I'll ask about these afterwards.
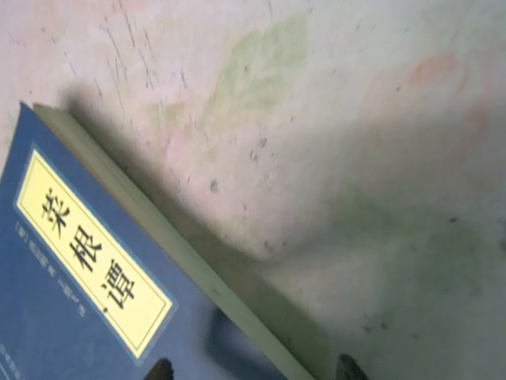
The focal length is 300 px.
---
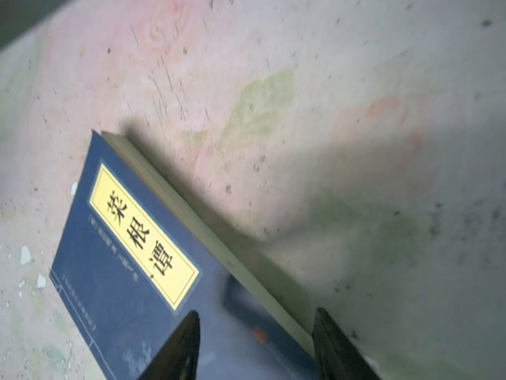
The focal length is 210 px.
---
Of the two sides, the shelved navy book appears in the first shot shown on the left.
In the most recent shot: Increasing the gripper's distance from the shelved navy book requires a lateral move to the right.
